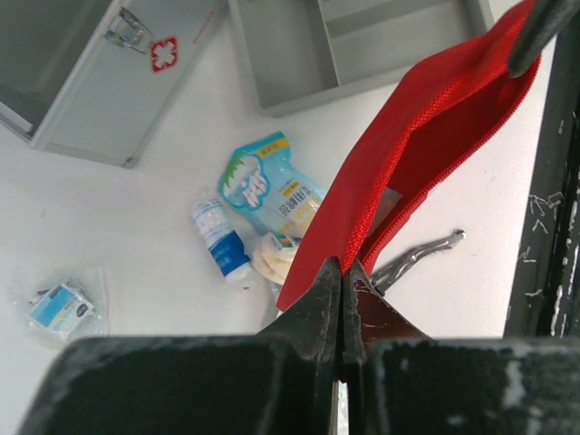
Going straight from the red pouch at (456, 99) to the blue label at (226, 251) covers 29.8cm.
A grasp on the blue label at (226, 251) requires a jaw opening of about 3.0cm.
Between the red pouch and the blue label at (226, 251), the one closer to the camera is the red pouch.
